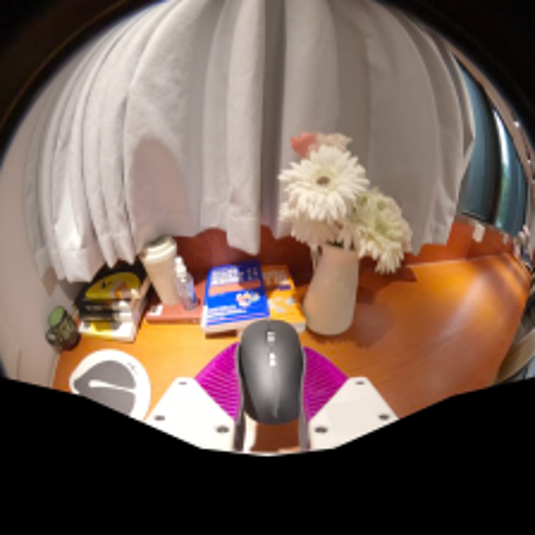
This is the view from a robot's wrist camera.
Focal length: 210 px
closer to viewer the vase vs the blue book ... The vase
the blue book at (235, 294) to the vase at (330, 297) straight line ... 0.214m
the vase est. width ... 0.096m
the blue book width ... 0.139m
